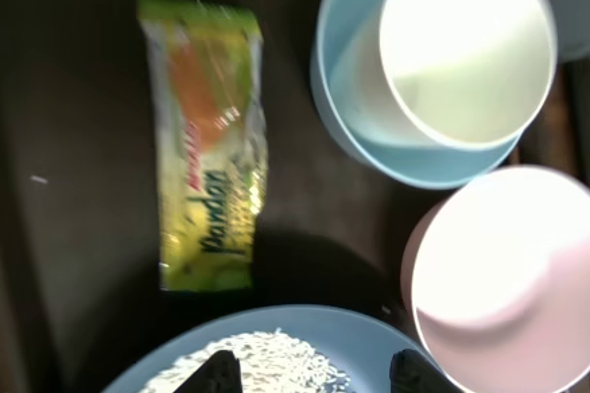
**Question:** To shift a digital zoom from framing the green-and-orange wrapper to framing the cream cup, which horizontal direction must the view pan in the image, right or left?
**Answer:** right

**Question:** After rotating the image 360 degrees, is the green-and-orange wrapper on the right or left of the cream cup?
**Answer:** left

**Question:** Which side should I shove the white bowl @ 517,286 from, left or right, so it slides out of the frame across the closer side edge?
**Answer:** left

